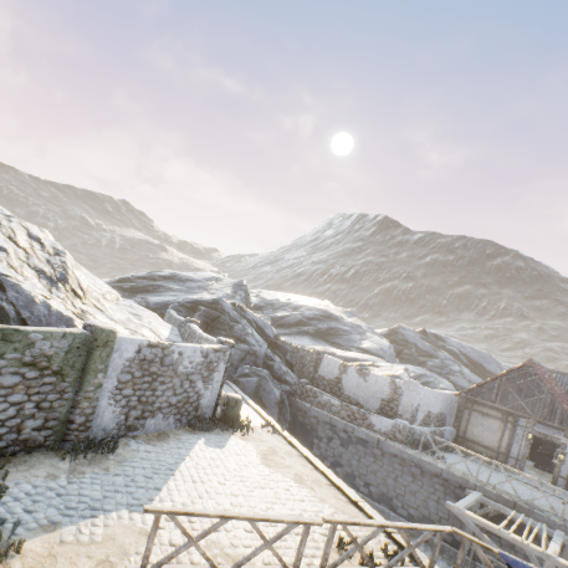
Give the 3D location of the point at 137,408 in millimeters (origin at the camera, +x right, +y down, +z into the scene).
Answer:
(-4455, 3798, 11532)

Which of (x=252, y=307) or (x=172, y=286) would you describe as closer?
(x=172, y=286)

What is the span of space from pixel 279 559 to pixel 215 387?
8.13 meters

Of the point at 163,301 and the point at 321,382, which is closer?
the point at 321,382

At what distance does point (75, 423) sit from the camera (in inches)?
377

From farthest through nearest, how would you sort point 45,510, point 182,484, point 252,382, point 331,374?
point 331,374 > point 252,382 > point 182,484 > point 45,510

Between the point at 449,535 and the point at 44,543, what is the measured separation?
17.3 m

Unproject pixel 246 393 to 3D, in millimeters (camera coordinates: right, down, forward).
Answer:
(-2186, 6283, 22192)

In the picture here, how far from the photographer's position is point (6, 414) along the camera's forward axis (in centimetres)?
820

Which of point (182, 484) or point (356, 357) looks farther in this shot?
point (356, 357)

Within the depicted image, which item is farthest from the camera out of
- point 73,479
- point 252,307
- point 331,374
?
point 252,307

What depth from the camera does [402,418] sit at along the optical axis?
21.5 metres

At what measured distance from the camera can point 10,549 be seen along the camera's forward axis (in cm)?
587

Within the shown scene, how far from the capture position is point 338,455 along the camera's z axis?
21569 millimetres

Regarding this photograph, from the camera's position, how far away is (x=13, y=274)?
11.7 metres

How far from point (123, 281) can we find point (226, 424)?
72.5 feet

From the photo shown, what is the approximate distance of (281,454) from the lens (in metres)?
13.9

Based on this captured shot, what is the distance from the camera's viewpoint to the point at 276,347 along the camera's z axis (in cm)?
2662

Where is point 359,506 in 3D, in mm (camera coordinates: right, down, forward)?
(2126, 6427, 11423)

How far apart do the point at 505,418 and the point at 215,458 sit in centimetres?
1825

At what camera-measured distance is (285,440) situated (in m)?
15.6

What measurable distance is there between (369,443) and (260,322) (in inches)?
405

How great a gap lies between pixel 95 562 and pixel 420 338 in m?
41.9
